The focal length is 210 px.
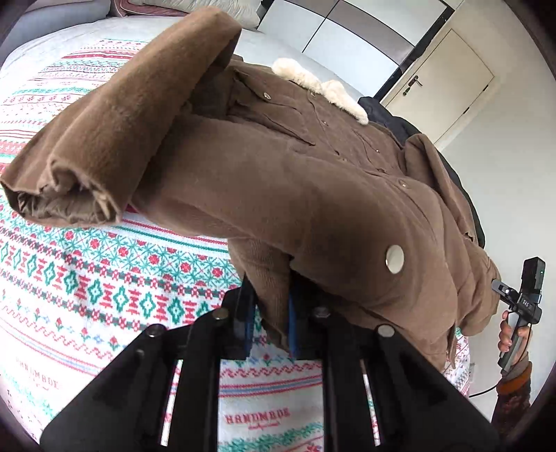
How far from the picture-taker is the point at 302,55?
3.615ft

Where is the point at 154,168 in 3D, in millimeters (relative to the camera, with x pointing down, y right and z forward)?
(-25, -55, 91)

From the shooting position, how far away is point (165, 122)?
0.081 meters

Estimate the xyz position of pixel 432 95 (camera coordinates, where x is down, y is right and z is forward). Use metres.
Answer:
(-1.471, 1.923, 1.629)

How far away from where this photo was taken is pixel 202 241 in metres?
0.143

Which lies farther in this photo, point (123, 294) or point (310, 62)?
point (310, 62)

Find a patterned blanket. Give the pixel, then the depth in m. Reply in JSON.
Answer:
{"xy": [104, 278], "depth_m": 0.097}

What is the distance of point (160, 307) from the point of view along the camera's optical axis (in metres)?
0.106

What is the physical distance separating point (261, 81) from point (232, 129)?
263 millimetres

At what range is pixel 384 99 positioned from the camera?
182.0cm

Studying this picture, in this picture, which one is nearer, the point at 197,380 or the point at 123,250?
the point at 197,380

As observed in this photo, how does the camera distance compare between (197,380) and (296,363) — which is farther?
(296,363)

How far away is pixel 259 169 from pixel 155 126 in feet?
0.171

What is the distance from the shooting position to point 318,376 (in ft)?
0.389

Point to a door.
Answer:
[448,83]

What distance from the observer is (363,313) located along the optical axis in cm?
10.5

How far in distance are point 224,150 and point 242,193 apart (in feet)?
0.084

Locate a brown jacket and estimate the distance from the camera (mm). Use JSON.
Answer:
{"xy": [313, 195], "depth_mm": 98}

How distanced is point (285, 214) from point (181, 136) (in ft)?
0.215

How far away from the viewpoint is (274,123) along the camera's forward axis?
0.229 meters
